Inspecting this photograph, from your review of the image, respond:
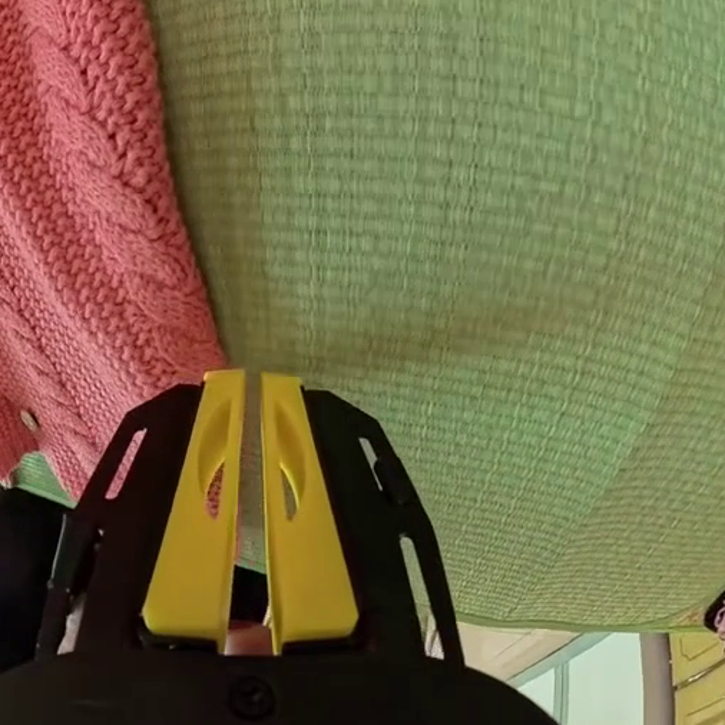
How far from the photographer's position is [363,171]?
0.121 meters

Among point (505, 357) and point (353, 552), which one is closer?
point (353, 552)

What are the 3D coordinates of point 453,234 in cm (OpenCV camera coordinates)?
(3.1, -4.1, 12.8)

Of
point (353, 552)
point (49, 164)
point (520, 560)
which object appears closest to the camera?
point (353, 552)

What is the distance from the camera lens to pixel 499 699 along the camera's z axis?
0.047 metres

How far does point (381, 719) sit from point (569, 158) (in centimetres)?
14.2

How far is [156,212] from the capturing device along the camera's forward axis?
118 mm

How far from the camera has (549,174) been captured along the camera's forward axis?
0.114 m

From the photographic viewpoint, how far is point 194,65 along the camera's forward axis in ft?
0.340

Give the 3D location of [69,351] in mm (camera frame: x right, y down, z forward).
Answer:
(-142, -7, 161)

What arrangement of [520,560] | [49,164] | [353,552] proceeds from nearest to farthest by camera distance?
[353,552] < [49,164] < [520,560]

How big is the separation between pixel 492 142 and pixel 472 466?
0.421 feet

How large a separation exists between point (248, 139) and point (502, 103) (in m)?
0.080

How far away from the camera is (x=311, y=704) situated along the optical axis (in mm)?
42

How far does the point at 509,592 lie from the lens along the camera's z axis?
22.1 centimetres

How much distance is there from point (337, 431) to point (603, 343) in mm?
107

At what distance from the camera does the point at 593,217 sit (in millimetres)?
118

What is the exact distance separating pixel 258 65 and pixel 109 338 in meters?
0.114

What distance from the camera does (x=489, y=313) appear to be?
0.462 feet

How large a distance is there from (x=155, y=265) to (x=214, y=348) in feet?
0.142

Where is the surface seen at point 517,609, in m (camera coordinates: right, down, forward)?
(0.111, 0.155, 0.229)

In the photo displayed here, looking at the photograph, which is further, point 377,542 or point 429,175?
point 429,175
